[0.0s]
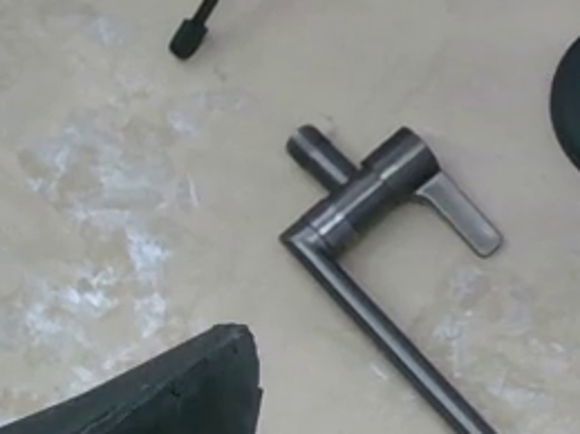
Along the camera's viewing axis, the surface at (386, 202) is 489 mm out.
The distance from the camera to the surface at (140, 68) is 561 mm.
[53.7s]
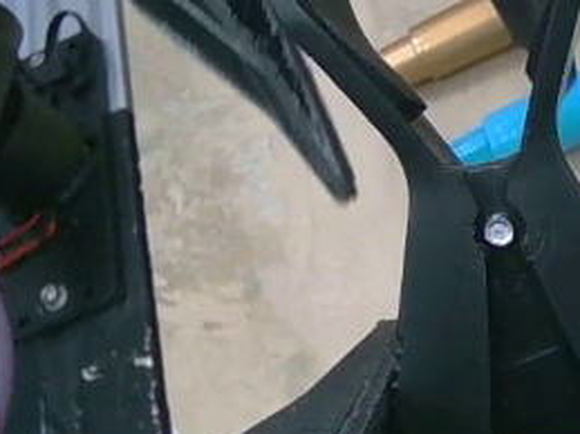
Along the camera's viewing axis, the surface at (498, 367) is 114 mm out.
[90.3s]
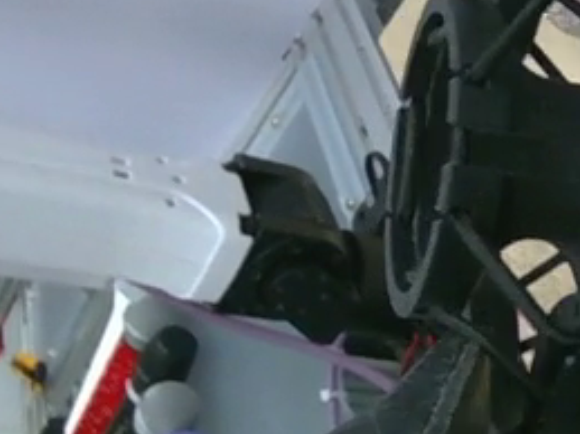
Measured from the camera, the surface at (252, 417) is 796 mm away.
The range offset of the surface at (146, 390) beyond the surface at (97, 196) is 363 mm.
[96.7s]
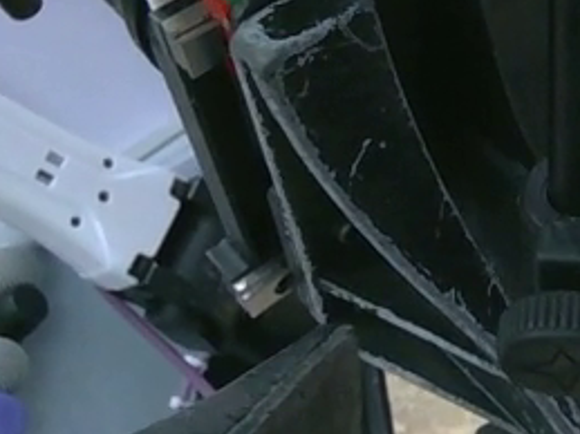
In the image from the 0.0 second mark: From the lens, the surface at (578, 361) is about 463 mm away.
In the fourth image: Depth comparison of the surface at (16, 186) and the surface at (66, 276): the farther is the surface at (66, 276).
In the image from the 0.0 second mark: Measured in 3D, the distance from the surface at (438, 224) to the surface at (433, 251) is 15 mm.
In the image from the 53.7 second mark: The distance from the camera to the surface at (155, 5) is 245 mm.
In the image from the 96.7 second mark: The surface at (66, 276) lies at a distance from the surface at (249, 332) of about 345 mm.
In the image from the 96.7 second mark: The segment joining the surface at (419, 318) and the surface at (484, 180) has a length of 32 mm.
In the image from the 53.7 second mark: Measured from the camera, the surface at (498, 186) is 114 mm away.
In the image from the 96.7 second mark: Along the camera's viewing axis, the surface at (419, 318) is 202 mm out.
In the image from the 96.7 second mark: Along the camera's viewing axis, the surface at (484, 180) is 195 mm out.
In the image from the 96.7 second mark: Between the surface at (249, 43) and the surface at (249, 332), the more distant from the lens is the surface at (249, 332).
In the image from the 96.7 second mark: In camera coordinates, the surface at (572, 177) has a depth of 140 mm.
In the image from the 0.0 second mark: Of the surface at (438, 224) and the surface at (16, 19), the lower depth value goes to the surface at (438, 224).
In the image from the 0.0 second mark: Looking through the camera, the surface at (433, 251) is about 496 mm away.
